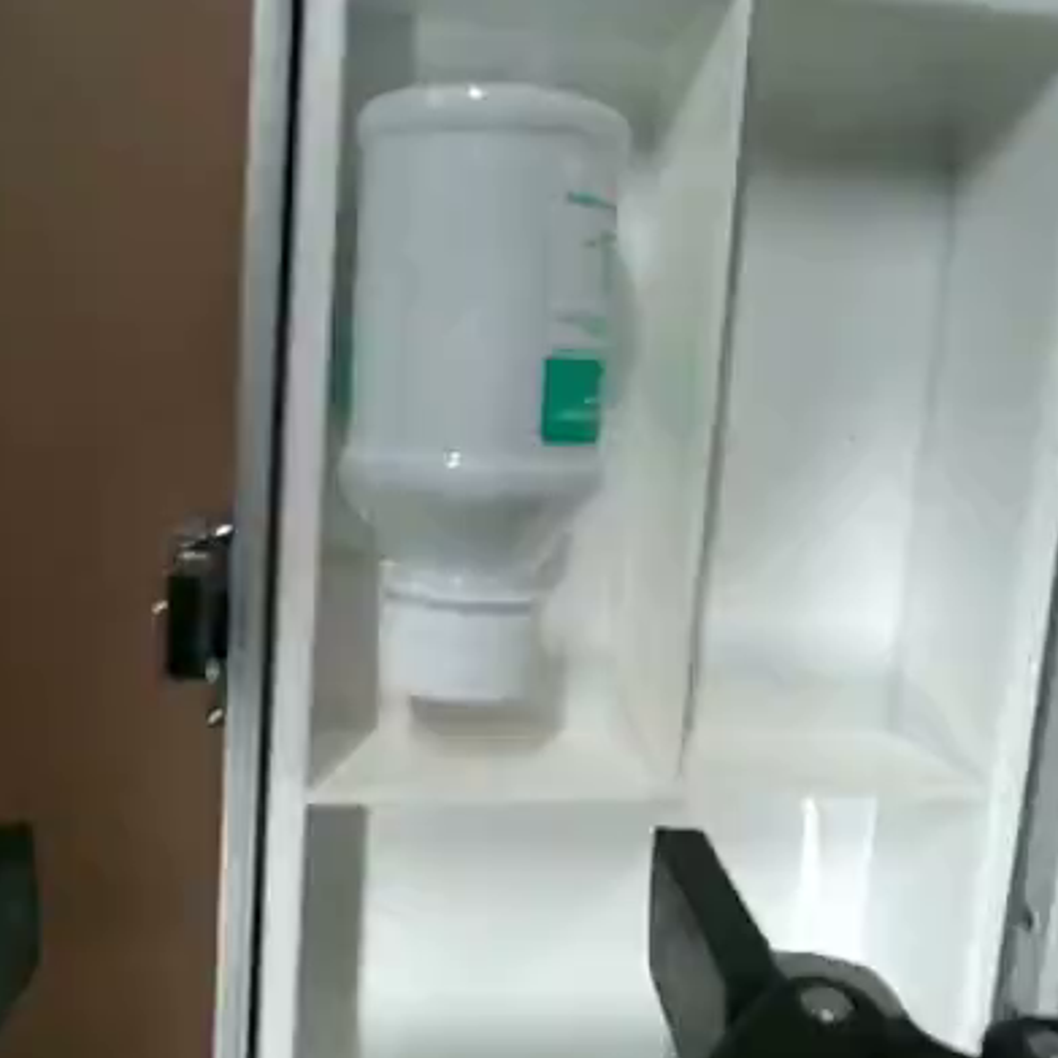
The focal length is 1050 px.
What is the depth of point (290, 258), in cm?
16.4
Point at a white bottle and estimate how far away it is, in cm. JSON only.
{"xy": [488, 179], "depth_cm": 16.1}
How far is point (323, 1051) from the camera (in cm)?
21.8
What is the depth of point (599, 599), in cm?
21.3
